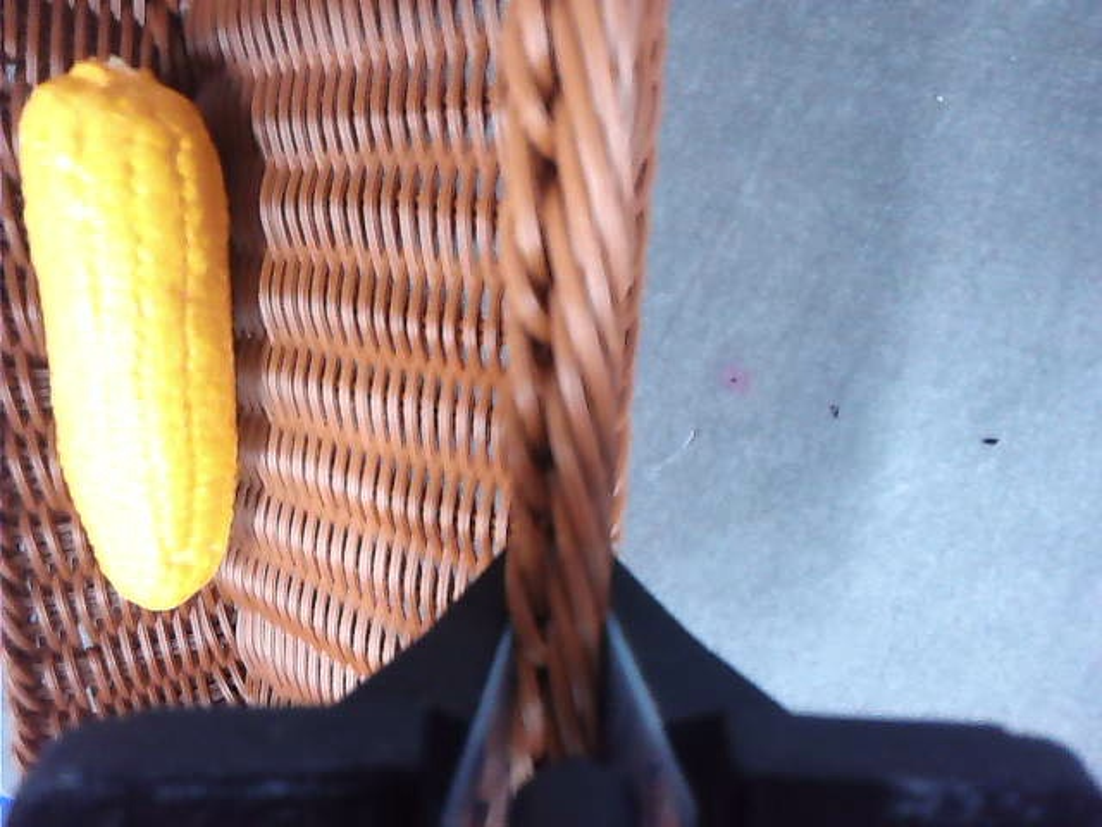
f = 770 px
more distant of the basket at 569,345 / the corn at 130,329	corn
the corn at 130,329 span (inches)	5.3
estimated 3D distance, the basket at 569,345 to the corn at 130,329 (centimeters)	13.9
